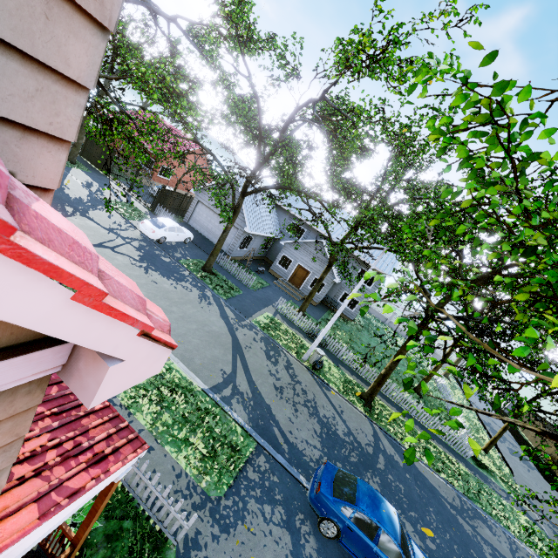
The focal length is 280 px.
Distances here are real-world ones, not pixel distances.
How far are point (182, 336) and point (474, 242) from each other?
39.5 feet

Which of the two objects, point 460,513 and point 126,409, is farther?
point 460,513

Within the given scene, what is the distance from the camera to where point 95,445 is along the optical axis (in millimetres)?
3613

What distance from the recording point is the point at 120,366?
1.44 metres

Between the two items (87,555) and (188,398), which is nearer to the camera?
(87,555)

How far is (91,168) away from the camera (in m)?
26.1

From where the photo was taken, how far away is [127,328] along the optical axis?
128 centimetres

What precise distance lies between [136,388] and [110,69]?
2693cm

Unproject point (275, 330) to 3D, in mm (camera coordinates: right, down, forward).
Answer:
(-259, 3431, 18453)

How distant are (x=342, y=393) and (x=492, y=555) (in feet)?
27.9

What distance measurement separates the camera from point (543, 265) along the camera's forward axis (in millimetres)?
3006

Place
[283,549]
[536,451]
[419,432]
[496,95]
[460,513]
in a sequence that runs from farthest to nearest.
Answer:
[419,432], [460,513], [283,549], [536,451], [496,95]

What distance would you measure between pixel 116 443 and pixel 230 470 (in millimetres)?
5925

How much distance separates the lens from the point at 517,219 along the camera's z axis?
7953mm

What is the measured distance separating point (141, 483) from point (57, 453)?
4031mm

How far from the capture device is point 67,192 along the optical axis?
1914cm

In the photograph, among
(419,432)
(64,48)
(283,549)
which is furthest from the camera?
(419,432)

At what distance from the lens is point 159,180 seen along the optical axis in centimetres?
3262

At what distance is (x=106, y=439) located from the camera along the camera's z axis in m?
3.77

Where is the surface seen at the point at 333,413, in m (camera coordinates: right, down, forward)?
(2.76, 6.83, 14.14)

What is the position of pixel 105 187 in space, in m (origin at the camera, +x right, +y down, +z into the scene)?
(-14.95, -7.94, 24.09)

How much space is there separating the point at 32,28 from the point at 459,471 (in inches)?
868
